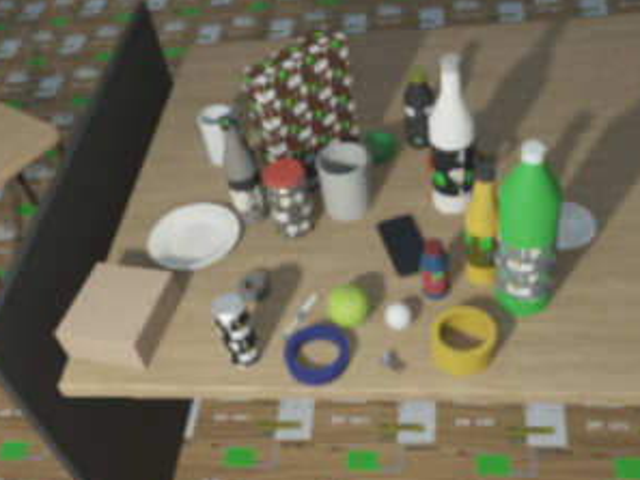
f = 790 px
Prompt: Distance, the jar at pixel (289,199) to the bottle at pixel (419,110)? (Unit: meters)
Response: 0.33

Prompt: Tell me how far it is between the spot at pixel (343,369) and the spot at pixel (119,175). (Unit: meters)
Response: 0.79

Prompt: the depth at the bottle at pixel (419,110)? (Unit: meters)
Response: 1.54

Prompt: In this picture, how far from the camera is the jar at pixel (289,199)? (Unit: meters)
Response: 1.40

Prompt: How far does the spot at pixel (119,175) lie from the point of view of this shot? (Unit: meters)
Response: 1.76

Prompt: Check which of the spot at pixel (438,414) and the spot at pixel (98,304) is farther from the camera.
Response: spot at pixel (438,414)

